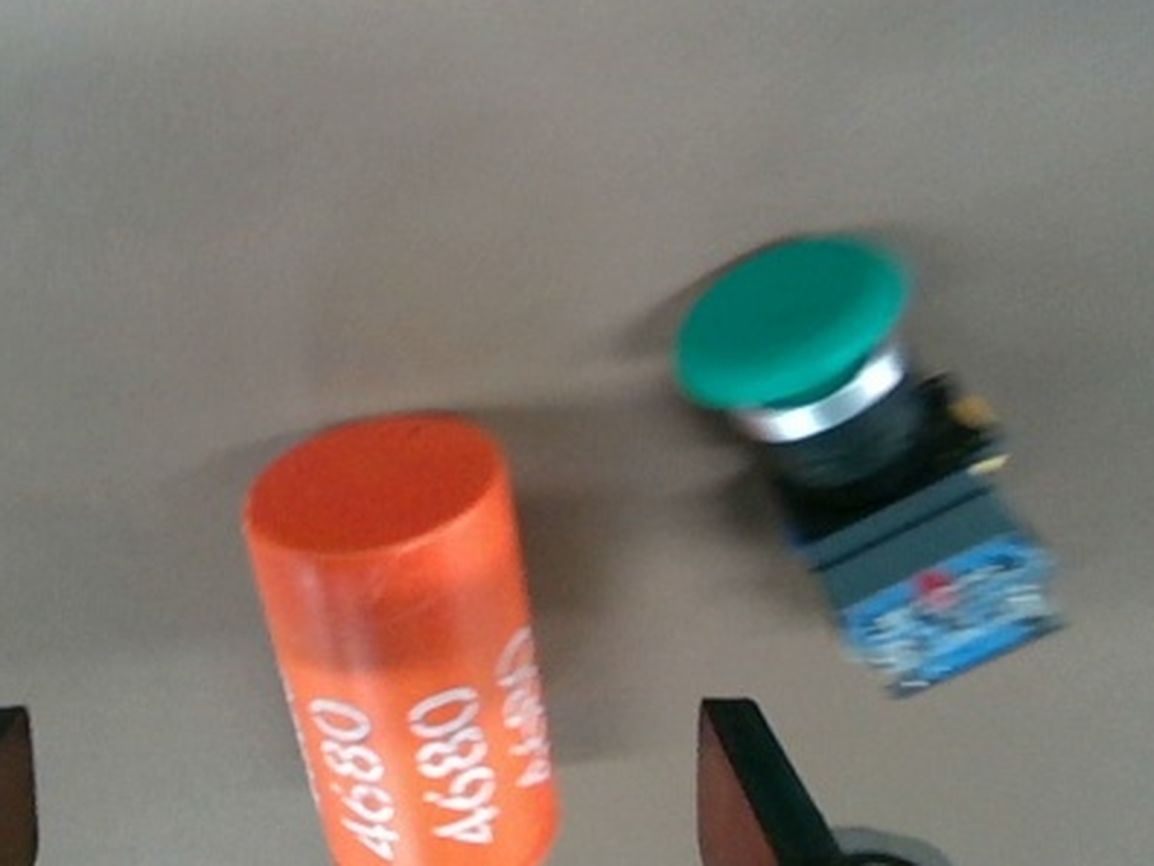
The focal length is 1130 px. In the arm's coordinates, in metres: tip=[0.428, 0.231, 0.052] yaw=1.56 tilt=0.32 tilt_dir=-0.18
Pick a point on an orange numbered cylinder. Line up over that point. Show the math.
Orange numbered cylinder: pixel (400, 663)
Where the gripper would land: (386, 630)
Error right in the picture ≈ 0.002 m
Error up in the picture ≈ -0.007 m
Picture right, in the arm's axes = (cos(yaw), sin(yaw)) = (cos(1.56), sin(1.56)) = (0.011, 1.000)
Picture up, in the arm's axes = (-sin(yaw), cos(yaw)) = (-1.000, 0.011)
Move = error right · picture right + error up · picture up = 0.002 · (0.011, 1.000) + (-0.007) · (-1.000, 0.011) = (0.007, 0.002) m
Goal = tip + move = (0.428, 0.231) + (0.007, 0.002) = (0.435, 0.233) m
Length of the move = √(0.007² + 0.002²) = 0.007 m
Lined up already (within 0.02 m)? 0.007 < 0.02, so yes
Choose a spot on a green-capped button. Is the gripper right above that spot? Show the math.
Green-capped button: pixel (849, 435)
Where the gripper would land: (386, 630)
Error right in the picture ≈ 0.076 m
Error up in the picture ≈ 0.029 m
Picture right, in the arm's axes = (cos(yaw), sin(yaw)) = (cos(1.56), sin(1.56)) = (0.011, 1.000)
Picture up, in the arm's axes = (-sin(yaw), cos(yaw)) = (-1.000, 0.011)
Move = error right · picture right + error up · picture up = 0.076 · (0.011, 1.000) + 0.029 · (-1.000, 0.011) = (-0.028, 0.076) m
Goal = tip + move = (0.428, 0.231) + (-0.028, 0.076) = (0.400, 0.307) m
Length of the move = √((-0.028)² + 0.076²) = 0.081 m
Lined up (within 0.02 m)? 0.081 ≥ 0.02, so no
